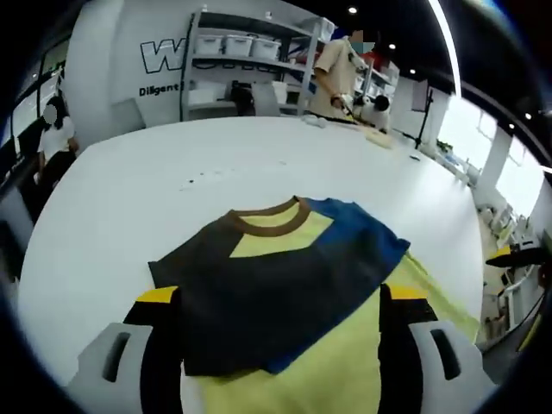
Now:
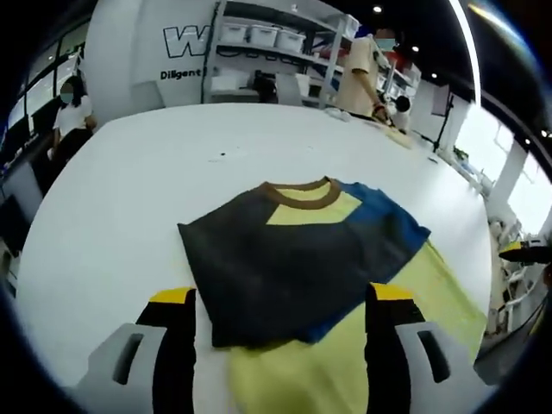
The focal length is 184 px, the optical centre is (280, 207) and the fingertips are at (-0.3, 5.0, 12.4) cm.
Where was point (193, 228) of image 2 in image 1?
[162, 265]
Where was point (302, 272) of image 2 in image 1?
[265, 305]
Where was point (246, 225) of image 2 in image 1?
[210, 260]
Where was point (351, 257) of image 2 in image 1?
[320, 283]
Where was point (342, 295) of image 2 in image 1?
[307, 325]
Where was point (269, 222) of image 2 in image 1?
[233, 255]
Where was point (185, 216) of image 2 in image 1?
[155, 250]
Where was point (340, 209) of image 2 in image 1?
[308, 232]
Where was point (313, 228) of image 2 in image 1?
[279, 256]
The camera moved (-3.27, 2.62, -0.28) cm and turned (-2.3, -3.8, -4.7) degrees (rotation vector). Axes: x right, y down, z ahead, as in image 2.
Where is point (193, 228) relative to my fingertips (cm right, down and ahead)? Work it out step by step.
Match in image 1: (162, 265)
Lens distortion: too large to triangulate
Depth ≈ 18.8 cm
Right of the camera ≈ -9.7 cm
Down from the camera ≈ 2.3 cm
Offset = (right, down, depth) − fingertips = (-9.7, 2.3, 18.8) − (-0.3, 5.0, 12.4) = (-9.4, -2.7, 6.4) cm
Is that point where the fingertips would close? no
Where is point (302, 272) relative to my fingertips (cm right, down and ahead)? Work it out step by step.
Match in image 1: (265, 305)
Lens distortion: too large to triangulate
Depth ≈ 17.0 cm
Right of the camera ≈ 2.1 cm
Down from the camera ≈ 6.4 cm
Offset = (right, down, depth) − fingertips = (2.1, 6.4, 17.0) − (-0.3, 5.0, 12.4) = (2.4, 1.4, 4.6) cm
Is that point where the fingertips would close? no
